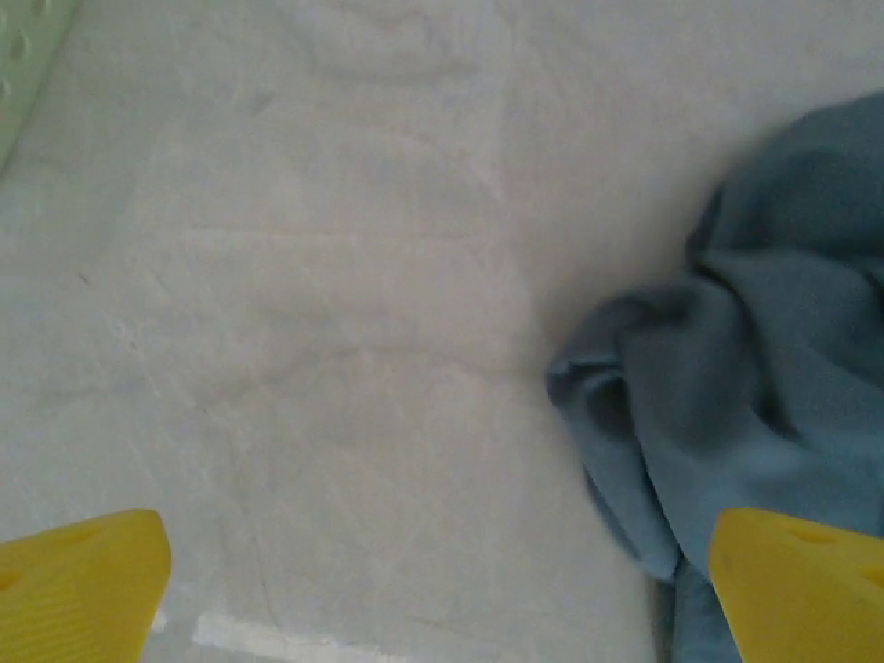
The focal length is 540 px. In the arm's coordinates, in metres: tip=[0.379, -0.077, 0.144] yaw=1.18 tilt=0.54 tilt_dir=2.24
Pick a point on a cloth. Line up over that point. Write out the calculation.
Cloth: at (716, 390)
Spot straight below the gripper: (349, 427)
Error right in the picture ≈ 0.102 m
Error up in the picture ≈ 0.018 m
Picture right, in the arm's axes = (cos(yaw), sin(yaw)) = (cos(1.18), sin(1.18)) = (0.381, 0.925)
Picture up, in the arm's axes = (-sin(yaw), cos(yaw)) = (-0.925, 0.381)
Move = error right × picture right + error up × picture up = 0.102 × (0.381, 0.925) + 0.018 × (-0.925, 0.381) = (0.022, 0.101) m
Target = tip + move = (0.379, -0.077) + (0.022, 0.101) = (0.401, 0.024) m
Distance to move = √(0.022² + 0.101²) = 0.103 m
Lined up before moving (within 0.02 m)? 0.103 ≥ 0.02, so no
